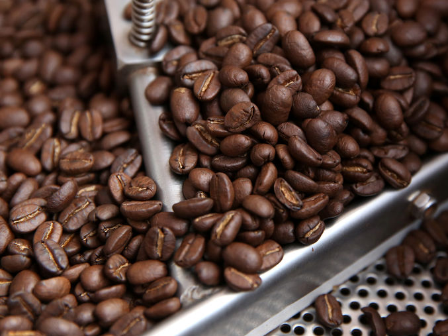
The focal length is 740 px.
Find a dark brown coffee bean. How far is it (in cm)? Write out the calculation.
Pixel: (140, 209)
Endpoints: (120, 211), (161, 207)
Size in the image = √((161 − 120)² + (211 − 207)²) = 41 px
Physical size ≈ 1.1 cm
Depth = focal length × physical size ÷ size in the image = 740 × 1.1 ÷ 41 = 19.9 cm
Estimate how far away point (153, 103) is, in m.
0.24
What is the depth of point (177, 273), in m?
0.20
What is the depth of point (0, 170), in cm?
23.4
